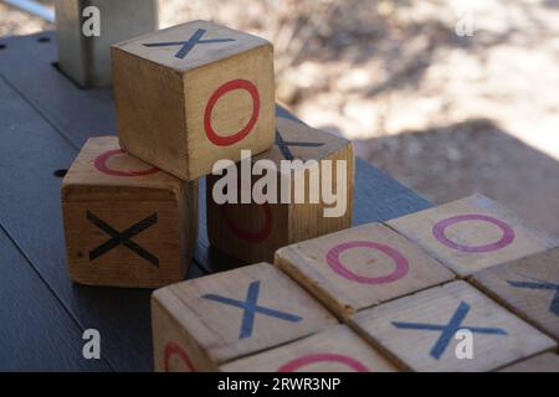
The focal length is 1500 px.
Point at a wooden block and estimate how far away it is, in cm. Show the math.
Position in the image: (440, 328)
Edges: (350, 323), (554, 343)
Size in pixels = √((554 − 350)² + (343 − 323)²) = 205 px
True size ≈ 11.5 cm
Distance = focal length × true size ÷ size in pixels = 1500 × 11.5 ÷ 205 = 84.1 cm
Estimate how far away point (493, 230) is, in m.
0.947
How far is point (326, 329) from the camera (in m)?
0.846
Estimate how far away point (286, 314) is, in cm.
85.4
